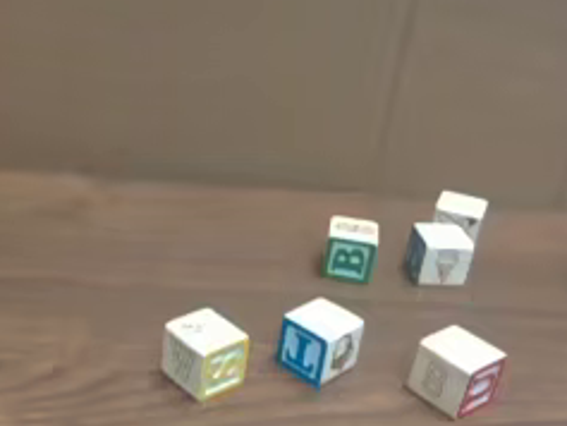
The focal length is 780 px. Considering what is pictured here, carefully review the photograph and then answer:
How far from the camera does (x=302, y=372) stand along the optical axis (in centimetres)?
40.6

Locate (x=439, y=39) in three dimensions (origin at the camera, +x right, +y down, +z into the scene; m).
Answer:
(0.107, -0.123, 0.600)

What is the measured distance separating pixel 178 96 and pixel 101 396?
0.297 meters

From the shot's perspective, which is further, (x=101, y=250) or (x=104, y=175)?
(x=104, y=175)

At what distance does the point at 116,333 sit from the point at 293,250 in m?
0.162

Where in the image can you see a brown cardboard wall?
(80, 8)

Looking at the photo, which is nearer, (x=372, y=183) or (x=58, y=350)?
(x=58, y=350)

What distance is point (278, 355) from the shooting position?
0.412 m

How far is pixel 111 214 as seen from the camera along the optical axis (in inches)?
21.61

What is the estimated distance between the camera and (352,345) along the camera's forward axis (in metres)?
0.409

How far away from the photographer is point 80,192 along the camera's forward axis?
1.890 feet

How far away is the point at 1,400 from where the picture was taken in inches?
13.82

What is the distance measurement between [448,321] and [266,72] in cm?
23.5

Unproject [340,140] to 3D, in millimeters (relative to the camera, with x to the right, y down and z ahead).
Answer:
(41, -55, 629)

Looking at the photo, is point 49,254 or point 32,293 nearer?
point 32,293

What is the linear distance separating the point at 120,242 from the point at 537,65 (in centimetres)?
33.0

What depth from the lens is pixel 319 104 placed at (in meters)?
0.615

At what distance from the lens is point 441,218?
22.07 inches
